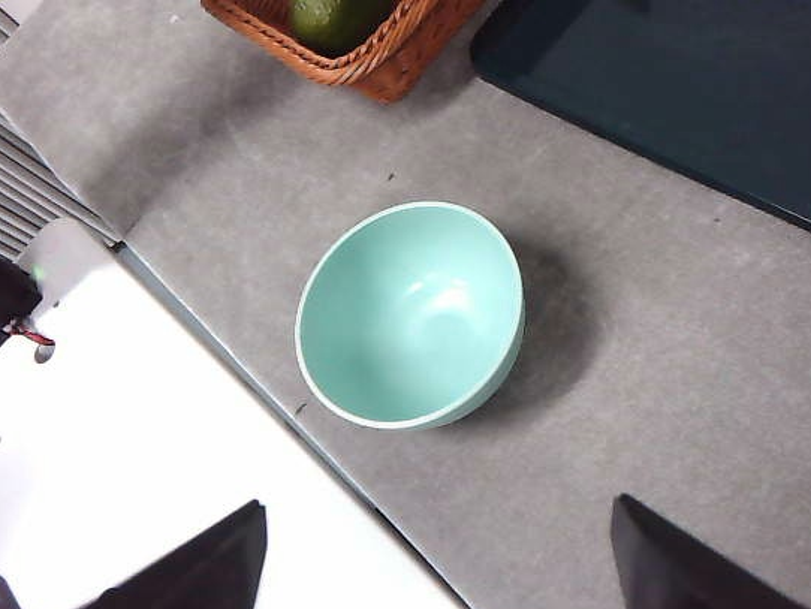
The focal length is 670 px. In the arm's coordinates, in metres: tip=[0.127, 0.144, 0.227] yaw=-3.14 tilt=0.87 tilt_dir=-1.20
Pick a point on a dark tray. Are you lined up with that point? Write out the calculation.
Dark tray: at (726, 106)
Going straight down, the gripper lands at: (621, 606)
Gap right in the image ≈ 0.081 m
Gap up in the image ≈ 0.248 m
Image right, in the arm's axes = (cos(yaw), sin(yaw)) = (cos(-3.14), sin(-3.14)) = (-1.000, -0.002)
Image up, in the arm's axes = (-sin(yaw), cos(yaw)) = (0.002, -1.000)
Move = gap right × image right + gap up × image up = 0.081 × (-1.000, -0.002) + 0.248 × (0.002, -1.000) = (-0.081, -0.248) m
Goal = tip + move = (0.127, 0.144) + (-0.081, -0.248) = (0.046, -0.104) m
Length of the move = √((-0.081)² + (-0.248)²) = 0.261 m
Lined up (within 0.02 m)? 0.261 ≥ 0.02, so no
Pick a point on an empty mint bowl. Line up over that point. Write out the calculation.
Empty mint bowl: at (410, 317)
Going straight down, the gripper lands at: (621, 606)
Gap right in the image ≈ -0.100 m
Gap up in the image ≈ 0.154 m
Image right, in the arm's axes = (cos(yaw), sin(yaw)) = (cos(-3.14), sin(-3.14)) = (-1.000, -0.002)
Image up, in the arm's axes = (-sin(yaw), cos(yaw)) = (0.002, -1.000)
Move = gap right × image right + gap up × image up = -0.100 × (-1.000, -0.002) + 0.154 × (0.002, -1.000) = (0.100, -0.154) m
Goal = tip + move = (0.127, 0.144) + (0.100, -0.154) = (0.227, -0.010) m
Length of the move = √(0.100² + (-0.154)²) = 0.184 m
Lined up before the move (within 0.02 m)? 0.184 ≥ 0.02, so no
